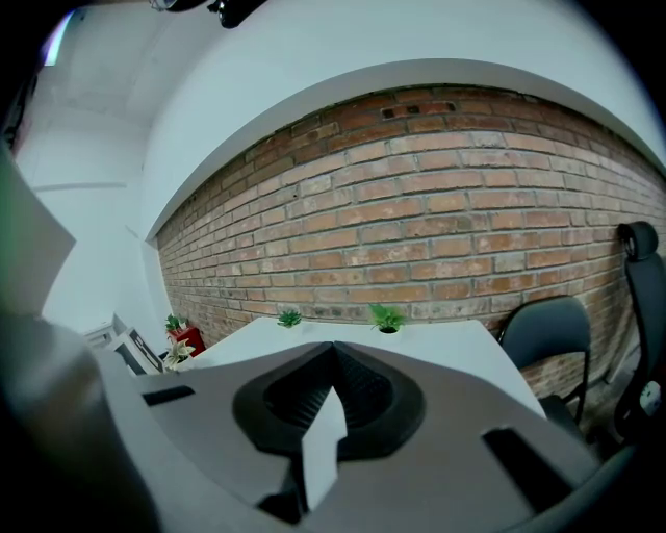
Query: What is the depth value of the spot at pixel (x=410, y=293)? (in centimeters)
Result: Seen from the camera, the spot at pixel (x=410, y=293) lies at a depth of 40.3 centimeters.
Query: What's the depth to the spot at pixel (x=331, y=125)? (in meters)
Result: From the lens, the spot at pixel (x=331, y=125) is about 0.390 meters away.
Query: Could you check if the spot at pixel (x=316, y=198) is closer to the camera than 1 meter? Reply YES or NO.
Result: YES
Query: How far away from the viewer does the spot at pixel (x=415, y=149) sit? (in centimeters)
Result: In this image, the depth of the spot at pixel (x=415, y=149) is roughly 33.0 centimeters.
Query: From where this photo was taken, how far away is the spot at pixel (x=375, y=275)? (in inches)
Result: Measured from the camera, the spot at pixel (x=375, y=275) is 17.0 inches away.
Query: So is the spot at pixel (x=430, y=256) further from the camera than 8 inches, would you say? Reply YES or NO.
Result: YES
